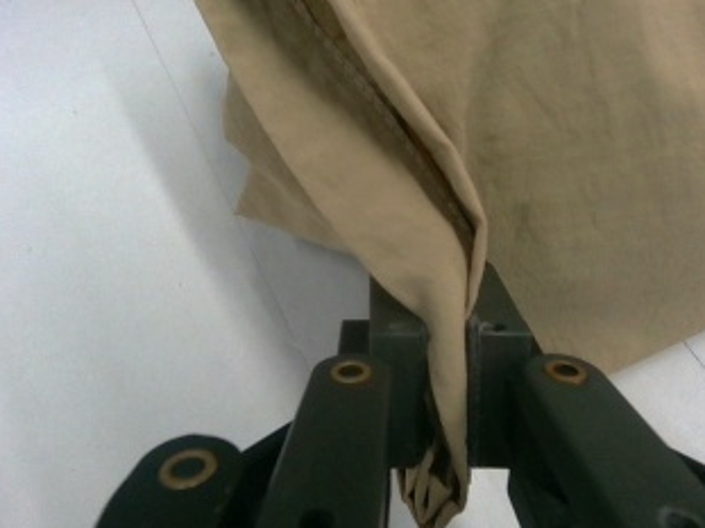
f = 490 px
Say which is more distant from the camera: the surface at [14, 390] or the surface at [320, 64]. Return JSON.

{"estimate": "surface at [14, 390]"}

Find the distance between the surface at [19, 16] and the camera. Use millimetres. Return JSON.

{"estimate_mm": 179}

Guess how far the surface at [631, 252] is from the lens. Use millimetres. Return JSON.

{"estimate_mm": 115}

